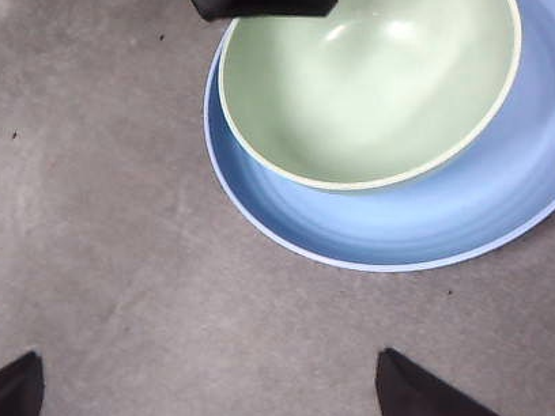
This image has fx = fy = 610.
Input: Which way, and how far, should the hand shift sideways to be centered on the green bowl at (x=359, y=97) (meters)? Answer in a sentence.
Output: The lateral move that lines the hand up with the green bowl at (x=359, y=97) is 0.084 meters right.
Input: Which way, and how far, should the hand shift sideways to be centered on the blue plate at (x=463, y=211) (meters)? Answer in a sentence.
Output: The lateral move that lines the hand up with the blue plate at (x=463, y=211) is 0.124 meters right.
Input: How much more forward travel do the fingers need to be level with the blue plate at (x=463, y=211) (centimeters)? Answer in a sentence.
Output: The along-axis distance from the fingertips to the blue plate at (x=463, y=211) works out to 18.0 centimeters.
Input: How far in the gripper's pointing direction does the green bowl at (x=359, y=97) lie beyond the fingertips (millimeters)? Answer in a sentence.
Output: Along the gripper's pointing direction, the green bowl at (x=359, y=97) lies ahead of the fingertips by 242 millimeters.
